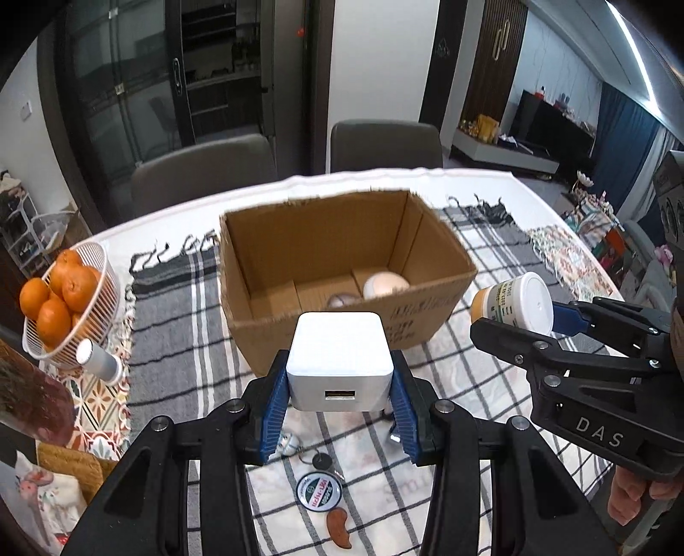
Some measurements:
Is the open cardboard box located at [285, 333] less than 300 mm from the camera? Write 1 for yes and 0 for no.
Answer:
1
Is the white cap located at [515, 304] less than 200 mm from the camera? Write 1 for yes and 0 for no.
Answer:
1
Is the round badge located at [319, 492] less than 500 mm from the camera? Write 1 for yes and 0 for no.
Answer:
1
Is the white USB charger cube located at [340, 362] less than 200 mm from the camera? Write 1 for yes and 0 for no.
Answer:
1
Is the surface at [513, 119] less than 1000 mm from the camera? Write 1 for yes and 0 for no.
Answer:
0
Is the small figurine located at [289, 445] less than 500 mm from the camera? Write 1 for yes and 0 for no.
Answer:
1
